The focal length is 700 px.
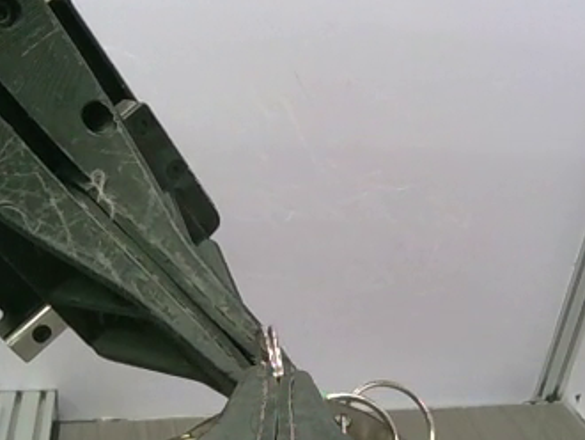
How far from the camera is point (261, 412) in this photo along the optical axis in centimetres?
11.1

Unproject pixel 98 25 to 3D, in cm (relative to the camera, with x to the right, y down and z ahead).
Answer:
(-20.2, -20.0, 74.7)

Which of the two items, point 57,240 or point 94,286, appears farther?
point 94,286

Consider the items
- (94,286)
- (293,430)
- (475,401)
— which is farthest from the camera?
(475,401)

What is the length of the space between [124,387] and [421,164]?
471mm

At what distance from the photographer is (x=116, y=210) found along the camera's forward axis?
17.0 cm

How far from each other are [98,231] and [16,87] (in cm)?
4.0

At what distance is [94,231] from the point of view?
168 millimetres

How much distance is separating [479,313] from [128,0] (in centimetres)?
60.2

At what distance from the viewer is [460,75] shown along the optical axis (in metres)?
0.843

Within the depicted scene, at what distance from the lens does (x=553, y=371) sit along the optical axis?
101.9 cm

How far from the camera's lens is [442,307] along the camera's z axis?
0.955 metres

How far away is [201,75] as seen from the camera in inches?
30.89

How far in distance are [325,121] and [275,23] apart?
12.3 cm

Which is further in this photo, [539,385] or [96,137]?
[539,385]

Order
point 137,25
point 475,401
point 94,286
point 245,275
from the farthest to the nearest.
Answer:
point 475,401 > point 245,275 > point 137,25 > point 94,286

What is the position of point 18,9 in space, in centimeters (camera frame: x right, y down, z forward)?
(-6.6, -5.0, 17.4)

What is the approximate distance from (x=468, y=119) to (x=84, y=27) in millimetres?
715

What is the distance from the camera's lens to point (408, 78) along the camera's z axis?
0.832 meters

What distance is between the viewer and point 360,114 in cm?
83.6

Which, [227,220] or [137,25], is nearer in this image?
[137,25]

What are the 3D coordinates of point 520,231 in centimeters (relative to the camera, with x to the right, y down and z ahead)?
(30.4, 1.7, 93.6)

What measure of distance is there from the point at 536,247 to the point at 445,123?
0.755 feet
